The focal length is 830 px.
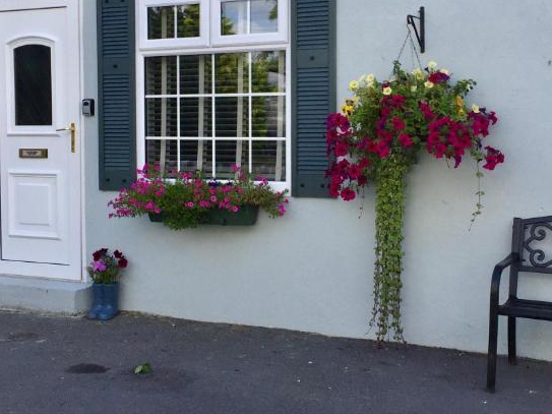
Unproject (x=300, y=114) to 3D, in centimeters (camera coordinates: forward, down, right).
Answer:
(529, -59, 16)

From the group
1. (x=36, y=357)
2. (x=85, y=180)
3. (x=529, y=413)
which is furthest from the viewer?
(x=85, y=180)

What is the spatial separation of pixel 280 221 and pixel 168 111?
1157mm

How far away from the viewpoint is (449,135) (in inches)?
177

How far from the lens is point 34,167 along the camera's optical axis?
20.5 ft

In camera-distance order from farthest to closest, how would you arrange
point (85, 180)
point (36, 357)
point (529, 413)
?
point (85, 180) → point (36, 357) → point (529, 413)

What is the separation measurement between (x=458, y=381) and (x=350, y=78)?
1925 millimetres

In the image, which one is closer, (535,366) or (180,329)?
(535,366)

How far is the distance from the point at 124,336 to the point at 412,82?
8.05 feet

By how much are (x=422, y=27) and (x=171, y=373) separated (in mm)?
2468

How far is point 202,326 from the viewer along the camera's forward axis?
224 inches

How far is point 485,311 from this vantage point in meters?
4.91

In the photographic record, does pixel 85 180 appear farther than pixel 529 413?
Yes

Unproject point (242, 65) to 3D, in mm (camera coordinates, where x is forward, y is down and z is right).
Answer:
(5542, -948, -225)

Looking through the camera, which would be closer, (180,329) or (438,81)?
(438,81)

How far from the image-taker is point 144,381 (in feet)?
15.0

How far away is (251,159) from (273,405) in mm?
1868

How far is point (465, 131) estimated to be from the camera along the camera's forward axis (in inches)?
177

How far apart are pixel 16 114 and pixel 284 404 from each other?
334 centimetres

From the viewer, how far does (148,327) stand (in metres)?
5.68

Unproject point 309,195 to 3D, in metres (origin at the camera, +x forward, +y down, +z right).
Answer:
(5.31, -0.07, 0.21)

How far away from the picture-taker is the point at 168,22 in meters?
5.73

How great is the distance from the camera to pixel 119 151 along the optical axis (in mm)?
5895
